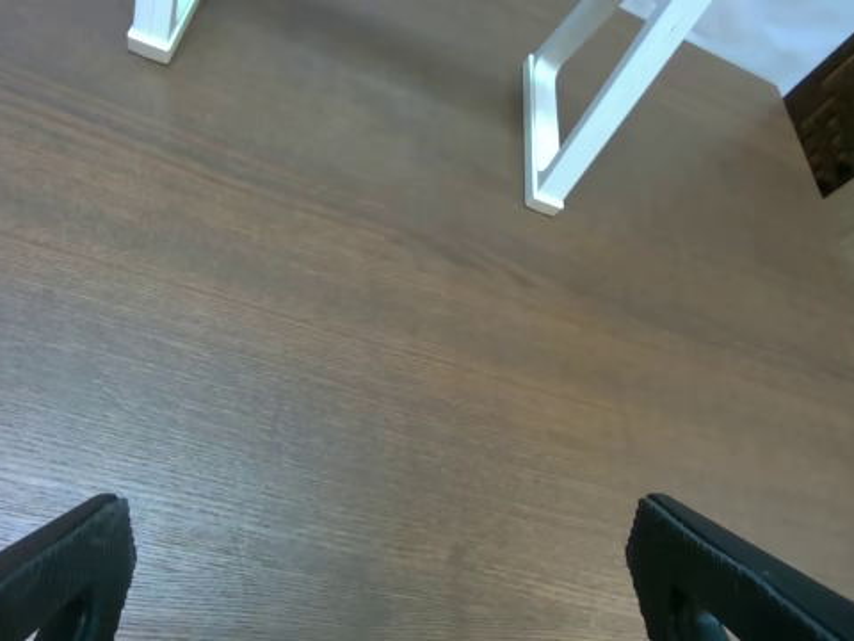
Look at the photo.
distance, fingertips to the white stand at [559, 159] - 36.1 centimeters
